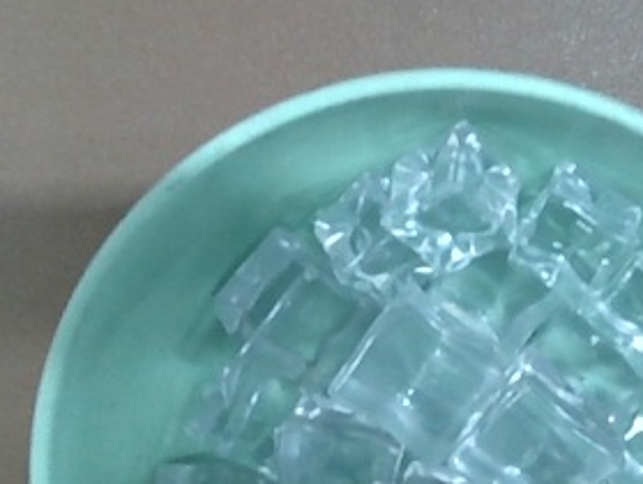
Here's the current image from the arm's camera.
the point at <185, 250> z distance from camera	158 mm
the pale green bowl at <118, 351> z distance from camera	159 mm
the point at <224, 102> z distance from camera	193 mm
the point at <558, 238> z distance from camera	156 mm
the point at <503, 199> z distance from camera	155 mm
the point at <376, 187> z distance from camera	162 mm
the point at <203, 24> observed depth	192 mm
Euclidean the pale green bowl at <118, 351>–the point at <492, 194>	69 mm
